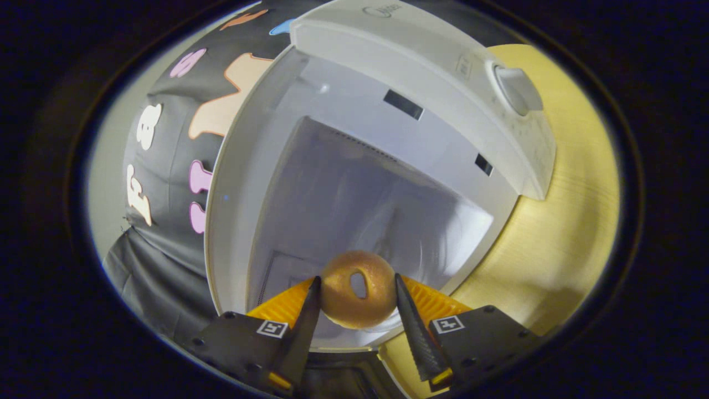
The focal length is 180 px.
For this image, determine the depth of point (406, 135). about 3.5 inches
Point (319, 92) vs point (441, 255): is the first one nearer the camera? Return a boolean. true
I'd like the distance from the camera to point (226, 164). about 2.8 inches
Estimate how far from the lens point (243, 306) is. about 4.3 inches
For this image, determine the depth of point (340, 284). about 4.6 inches
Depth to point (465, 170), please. about 4.1 inches
